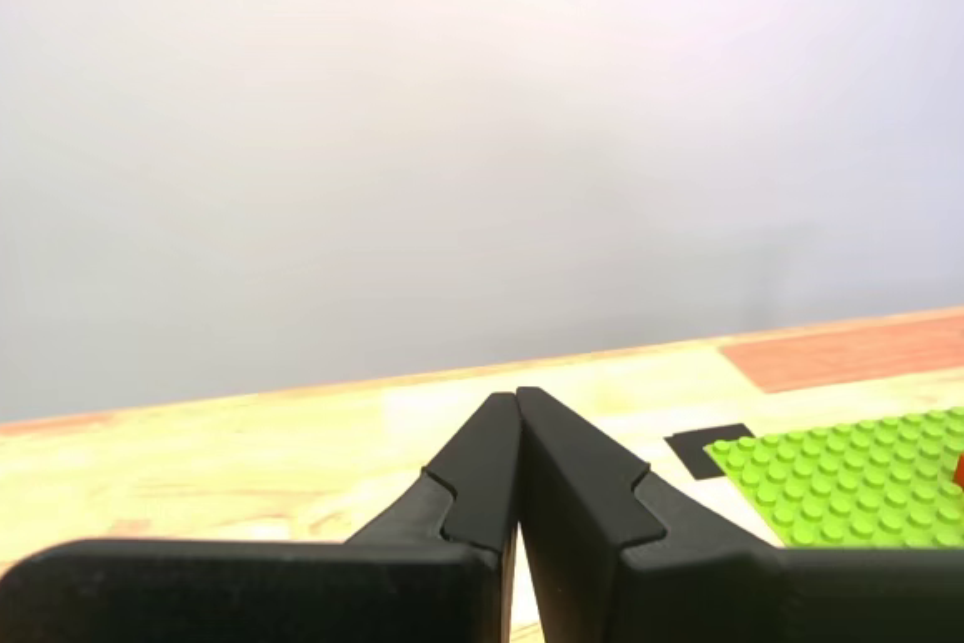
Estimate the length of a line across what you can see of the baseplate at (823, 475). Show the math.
Real span ≈ 12.3 cm
Edges: (726, 475), (953, 475)
Span in the image = 953 − 726 = 227 px
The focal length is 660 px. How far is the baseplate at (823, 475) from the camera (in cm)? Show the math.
Depth = focal length × real span ÷ span in the image = 660 × 12.3 ÷ 227 = 35.8 cm
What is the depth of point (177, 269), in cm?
97.3
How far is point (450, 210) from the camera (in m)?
1.006
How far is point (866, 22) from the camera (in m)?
0.989
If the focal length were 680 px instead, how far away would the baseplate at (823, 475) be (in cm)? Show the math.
Depth = focal length × real span ÷ span in the image = 680 × 12.3 ÷ 227 = 36.8 cm
